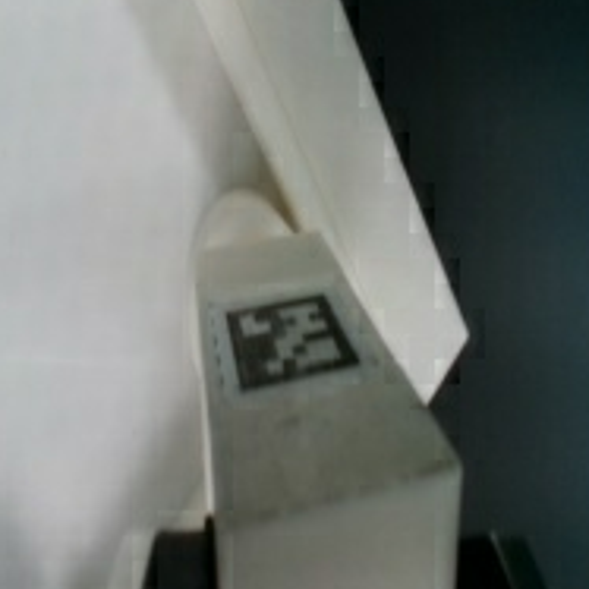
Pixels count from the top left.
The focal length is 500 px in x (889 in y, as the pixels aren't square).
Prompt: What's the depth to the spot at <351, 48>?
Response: 12.7 centimetres

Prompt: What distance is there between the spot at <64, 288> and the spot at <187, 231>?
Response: 3.6 centimetres

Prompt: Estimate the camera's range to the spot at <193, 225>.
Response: 15.1 centimetres

